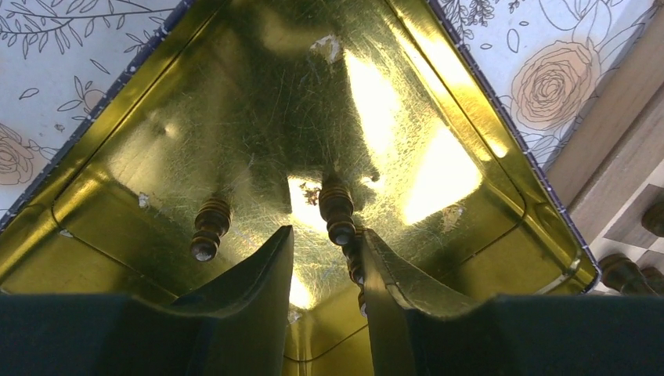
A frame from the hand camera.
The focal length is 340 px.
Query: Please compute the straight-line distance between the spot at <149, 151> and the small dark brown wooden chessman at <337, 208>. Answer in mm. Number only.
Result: 83
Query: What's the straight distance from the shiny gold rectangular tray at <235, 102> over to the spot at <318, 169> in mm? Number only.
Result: 45
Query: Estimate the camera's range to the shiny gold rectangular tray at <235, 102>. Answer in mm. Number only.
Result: 133
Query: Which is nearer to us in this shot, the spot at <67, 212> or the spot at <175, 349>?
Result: spot at <175, 349>
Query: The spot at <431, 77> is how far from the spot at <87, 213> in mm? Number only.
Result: 162
